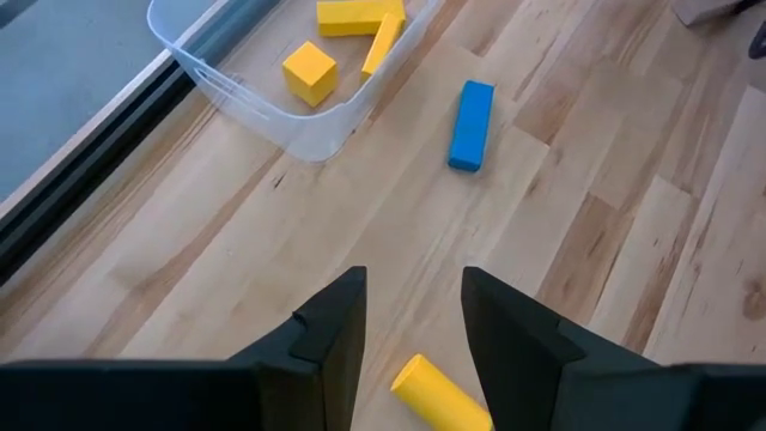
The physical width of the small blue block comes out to 1 inch.
